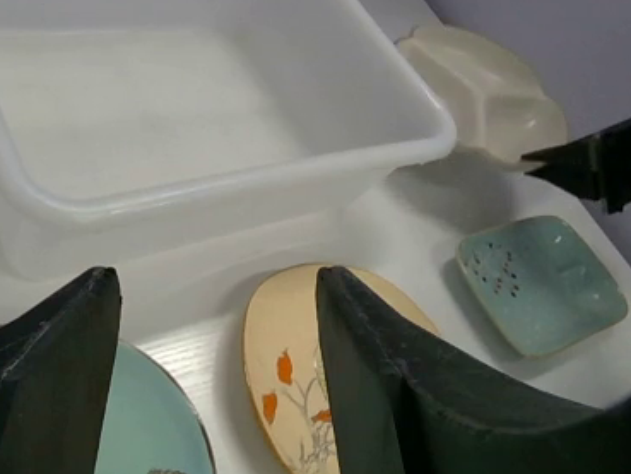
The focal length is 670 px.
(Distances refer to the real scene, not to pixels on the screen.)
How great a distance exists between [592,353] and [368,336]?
67.7cm

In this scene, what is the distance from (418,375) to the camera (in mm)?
87

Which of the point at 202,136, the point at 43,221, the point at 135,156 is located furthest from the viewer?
the point at 202,136

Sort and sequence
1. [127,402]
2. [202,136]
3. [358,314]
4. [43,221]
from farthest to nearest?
[202,136]
[127,402]
[43,221]
[358,314]

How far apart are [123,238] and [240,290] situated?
0.412 feet

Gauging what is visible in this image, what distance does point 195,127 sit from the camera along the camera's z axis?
60.5 cm

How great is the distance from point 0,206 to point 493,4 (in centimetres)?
78.1

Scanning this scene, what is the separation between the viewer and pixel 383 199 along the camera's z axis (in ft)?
2.252

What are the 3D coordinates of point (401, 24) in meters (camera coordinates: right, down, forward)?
(0.118, -0.297, 0.939)

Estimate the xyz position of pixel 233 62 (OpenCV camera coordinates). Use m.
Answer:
(-0.087, -0.183, 0.690)

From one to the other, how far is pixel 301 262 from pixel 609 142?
30.6cm

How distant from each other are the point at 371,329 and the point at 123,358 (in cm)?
35.1

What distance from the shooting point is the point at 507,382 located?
8.7 centimetres

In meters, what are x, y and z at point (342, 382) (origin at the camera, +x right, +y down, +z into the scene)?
(0.004, 0.025, 0.118)

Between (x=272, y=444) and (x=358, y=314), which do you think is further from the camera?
(x=272, y=444)

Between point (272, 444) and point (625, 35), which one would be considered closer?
point (272, 444)

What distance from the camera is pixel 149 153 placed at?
1.829 feet

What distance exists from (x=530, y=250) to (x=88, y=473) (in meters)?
0.681

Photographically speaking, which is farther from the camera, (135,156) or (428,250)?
(428,250)

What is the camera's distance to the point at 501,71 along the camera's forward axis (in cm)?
74.4

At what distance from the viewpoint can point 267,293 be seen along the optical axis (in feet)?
1.691

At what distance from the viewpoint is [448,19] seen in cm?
102.0

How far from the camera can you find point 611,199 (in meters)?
0.657
